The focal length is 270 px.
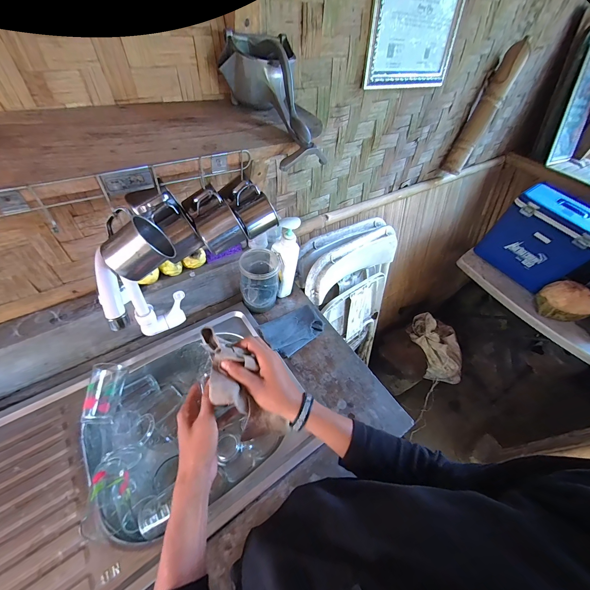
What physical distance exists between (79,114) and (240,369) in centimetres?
46.2

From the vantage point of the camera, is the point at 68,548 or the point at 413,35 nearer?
the point at 68,548

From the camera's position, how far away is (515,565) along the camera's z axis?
15.6cm

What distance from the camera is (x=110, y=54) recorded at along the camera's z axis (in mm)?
412

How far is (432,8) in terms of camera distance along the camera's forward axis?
690 mm

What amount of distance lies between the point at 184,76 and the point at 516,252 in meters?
1.48

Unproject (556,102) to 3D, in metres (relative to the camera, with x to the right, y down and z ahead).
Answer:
(1.265, -0.934, 1.293)

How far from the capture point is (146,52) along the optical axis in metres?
0.43

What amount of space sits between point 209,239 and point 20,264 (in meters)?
0.40

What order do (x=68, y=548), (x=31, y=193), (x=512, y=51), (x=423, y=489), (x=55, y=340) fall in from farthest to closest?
1. (x=512, y=51)
2. (x=55, y=340)
3. (x=68, y=548)
4. (x=31, y=193)
5. (x=423, y=489)

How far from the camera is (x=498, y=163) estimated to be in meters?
1.43

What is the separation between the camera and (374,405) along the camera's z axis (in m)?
0.60

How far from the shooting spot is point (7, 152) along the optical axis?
0.32 m

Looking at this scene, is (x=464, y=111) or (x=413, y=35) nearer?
(x=413, y=35)

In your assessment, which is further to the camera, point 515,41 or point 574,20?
point 574,20

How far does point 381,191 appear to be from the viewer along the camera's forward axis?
1.01m

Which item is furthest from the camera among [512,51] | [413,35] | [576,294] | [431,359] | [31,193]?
[431,359]

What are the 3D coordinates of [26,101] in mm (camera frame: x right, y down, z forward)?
(-392, -283, 390)

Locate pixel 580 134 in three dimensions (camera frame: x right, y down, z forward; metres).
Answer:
(1.496, -0.842, 1.399)

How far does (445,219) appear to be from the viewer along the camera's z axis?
137.9cm

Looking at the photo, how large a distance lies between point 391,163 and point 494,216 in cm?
107.3

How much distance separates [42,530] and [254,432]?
37.8 cm

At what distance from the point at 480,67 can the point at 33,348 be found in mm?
1527
